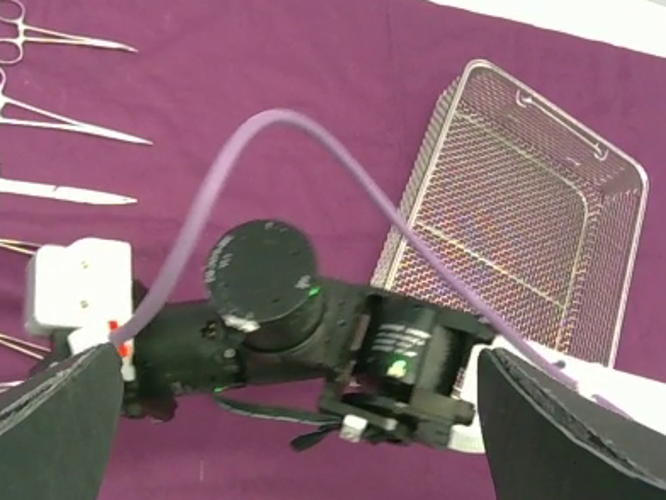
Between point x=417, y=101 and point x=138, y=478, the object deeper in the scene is point x=417, y=101.
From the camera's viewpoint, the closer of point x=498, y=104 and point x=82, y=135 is point x=82, y=135.
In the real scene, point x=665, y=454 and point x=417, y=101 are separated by 675 millimeters, point to point.
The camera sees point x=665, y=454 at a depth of 85 millimeters.
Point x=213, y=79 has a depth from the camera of 639 millimeters.
